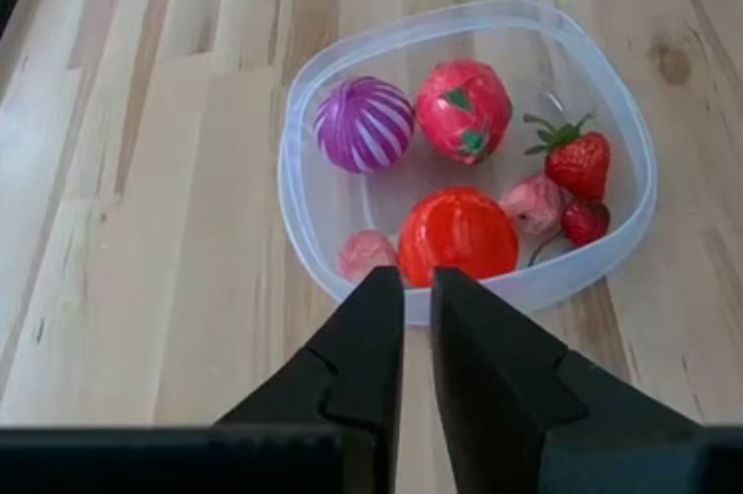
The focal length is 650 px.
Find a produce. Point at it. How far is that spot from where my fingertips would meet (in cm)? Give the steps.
Where the fingertips would meet: pixel (428, 301), depth ≈ 11.0 cm
Produce: pixel (366, 110), depth ≈ 31.8 cm
Forward = object depth - fingertip depth = 31.8 - 11.0 = 20.8 cm
Right of the fingertips ≈ -1.1 cm
Down from the fingertips ≈ -5.8 cm
Distance = √(forward² + right² + down²) = √(20.8² + (-1.1)² + (-5.8)²) = 21.6 cm
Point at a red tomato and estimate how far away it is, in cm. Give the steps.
Position in the image: (457, 233)
Opposite edges: (400, 242), (510, 227)
Size in pixels = √((510 - 400)² + (242 - 227)²) = 111 px
Real size ≈ 5.0 cm
Distance = focal length × real size / size in pixels = 650 × 5.0 / 111 = 29.3 cm
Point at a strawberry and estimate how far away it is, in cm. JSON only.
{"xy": [577, 151], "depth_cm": 31.7}
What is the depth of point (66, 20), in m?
0.51
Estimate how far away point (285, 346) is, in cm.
31.9
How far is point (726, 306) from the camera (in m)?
0.29
